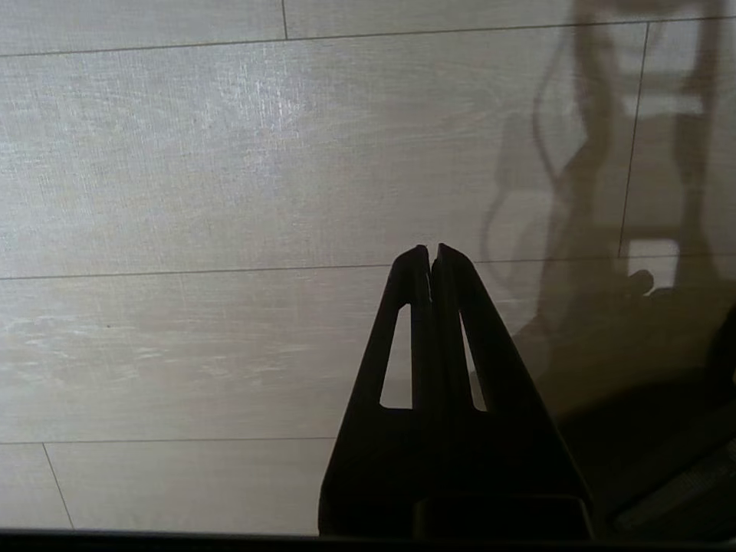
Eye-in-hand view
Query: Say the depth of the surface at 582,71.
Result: ~0.398 m
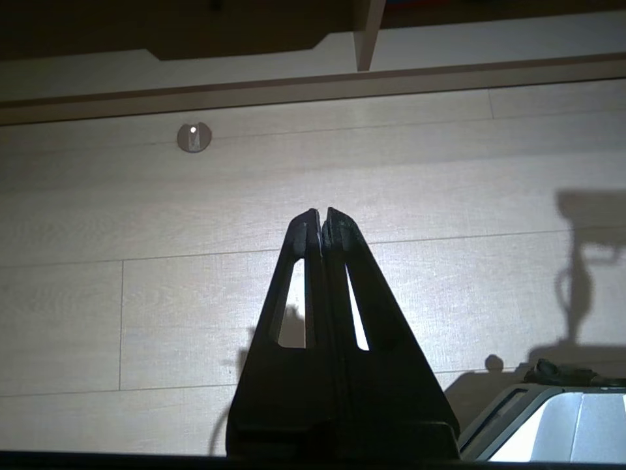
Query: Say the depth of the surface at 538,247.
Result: ~0.675 m
